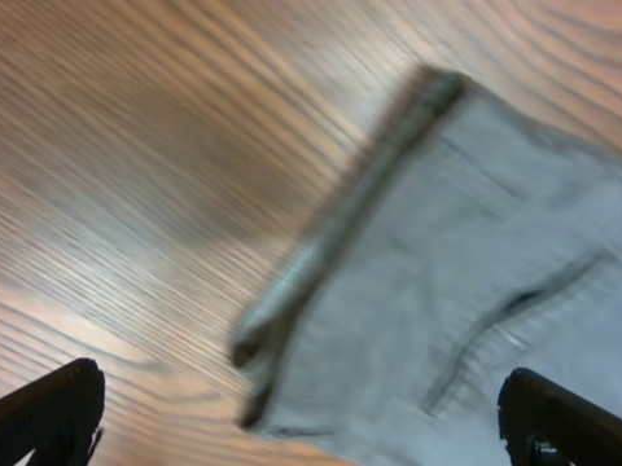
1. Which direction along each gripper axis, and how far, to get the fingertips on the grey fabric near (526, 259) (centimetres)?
right 12.3, down 4.2, forward 13.0
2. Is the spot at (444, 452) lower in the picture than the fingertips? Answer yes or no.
Yes.
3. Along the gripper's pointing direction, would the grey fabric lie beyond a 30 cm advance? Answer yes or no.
No.
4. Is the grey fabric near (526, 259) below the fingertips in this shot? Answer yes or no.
No.
